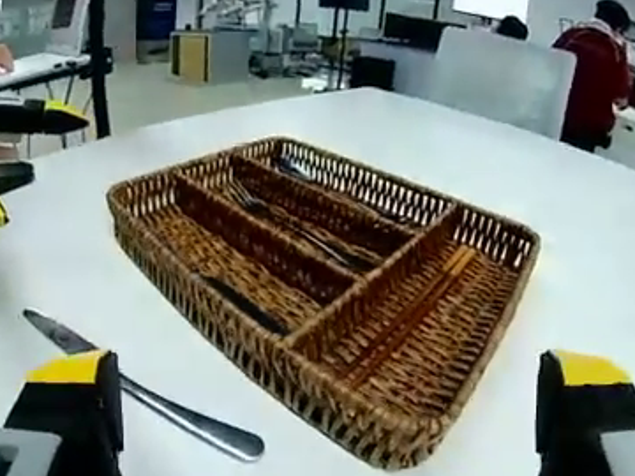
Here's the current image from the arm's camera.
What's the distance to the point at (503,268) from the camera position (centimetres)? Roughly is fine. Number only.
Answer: 34
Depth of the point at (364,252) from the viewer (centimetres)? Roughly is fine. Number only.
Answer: 35
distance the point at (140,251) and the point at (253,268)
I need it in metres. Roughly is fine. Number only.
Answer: 0.10
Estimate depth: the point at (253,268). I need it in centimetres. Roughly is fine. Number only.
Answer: 32
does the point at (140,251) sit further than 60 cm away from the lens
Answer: no
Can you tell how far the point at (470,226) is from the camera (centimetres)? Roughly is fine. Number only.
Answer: 36
